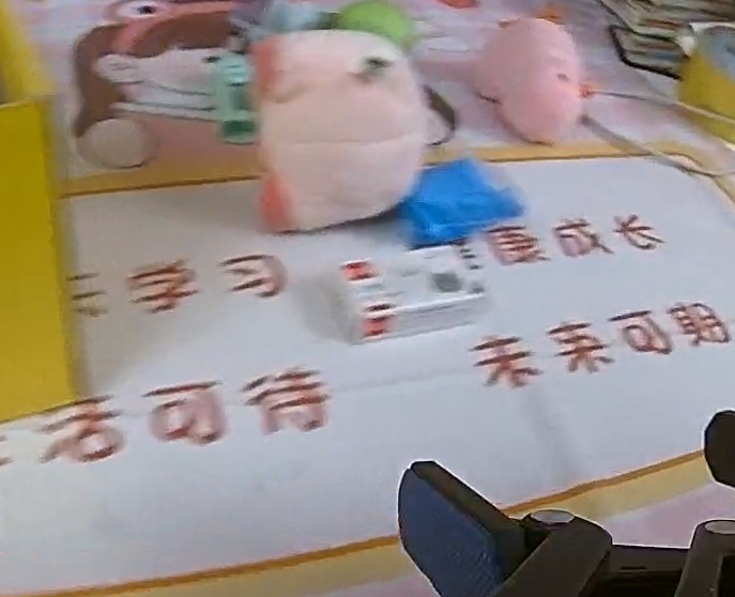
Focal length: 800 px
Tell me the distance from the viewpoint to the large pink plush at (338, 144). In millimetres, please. Close to 303 millimetres.
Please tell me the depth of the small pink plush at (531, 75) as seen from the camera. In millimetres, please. That's 412 millimetres.
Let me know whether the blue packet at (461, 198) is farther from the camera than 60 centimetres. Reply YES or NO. NO
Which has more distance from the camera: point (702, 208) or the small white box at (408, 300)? It's point (702, 208).
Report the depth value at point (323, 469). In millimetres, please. Its depth is about 255 millimetres.
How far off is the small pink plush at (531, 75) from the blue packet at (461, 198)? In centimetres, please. Best guess: 11.6 centimetres.
